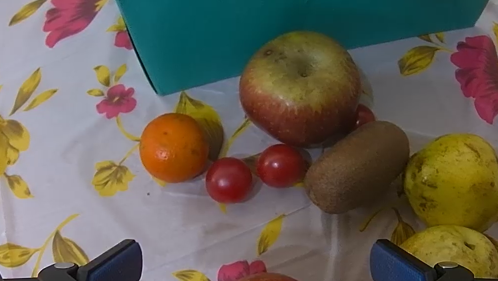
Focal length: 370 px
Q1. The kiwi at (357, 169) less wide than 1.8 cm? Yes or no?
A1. no

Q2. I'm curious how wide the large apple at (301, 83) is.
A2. 7 cm

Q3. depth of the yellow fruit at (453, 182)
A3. 17 cm

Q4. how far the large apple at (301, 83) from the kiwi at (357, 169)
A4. 5 cm

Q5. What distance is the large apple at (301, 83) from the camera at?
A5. 19 cm

